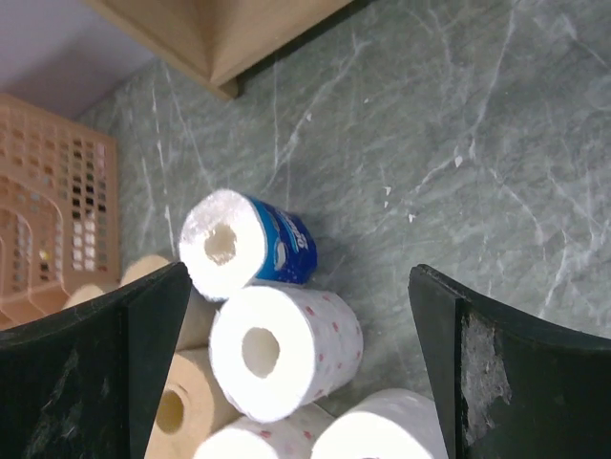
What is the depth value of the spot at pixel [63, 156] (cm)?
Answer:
About 56.6 cm from the camera.
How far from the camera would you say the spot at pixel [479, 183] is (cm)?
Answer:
The spot at pixel [479, 183] sits about 37.1 cm away.
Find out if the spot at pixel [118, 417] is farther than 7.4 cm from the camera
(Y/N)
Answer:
Y
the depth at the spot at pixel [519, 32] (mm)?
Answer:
Looks like 378 mm.
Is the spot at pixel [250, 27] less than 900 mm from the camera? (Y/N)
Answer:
Y
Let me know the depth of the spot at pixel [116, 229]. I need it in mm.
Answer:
The spot at pixel [116, 229] sits about 611 mm away.
